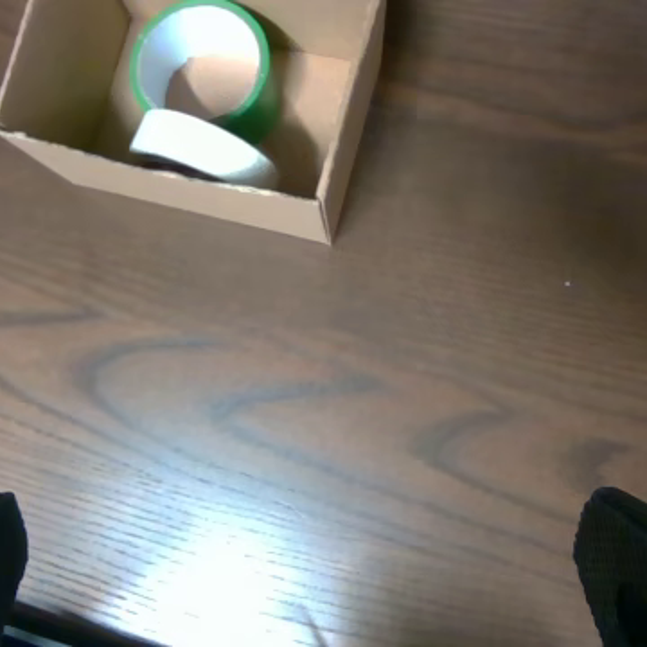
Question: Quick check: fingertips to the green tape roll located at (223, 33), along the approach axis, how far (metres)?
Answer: 0.367 m

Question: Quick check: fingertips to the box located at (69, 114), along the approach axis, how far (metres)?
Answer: 0.328 m

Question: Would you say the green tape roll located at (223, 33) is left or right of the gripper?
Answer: left

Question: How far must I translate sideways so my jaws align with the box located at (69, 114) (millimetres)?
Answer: left by 151 mm

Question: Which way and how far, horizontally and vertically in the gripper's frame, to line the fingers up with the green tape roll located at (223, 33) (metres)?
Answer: left by 0.052 m, then up by 0.085 m

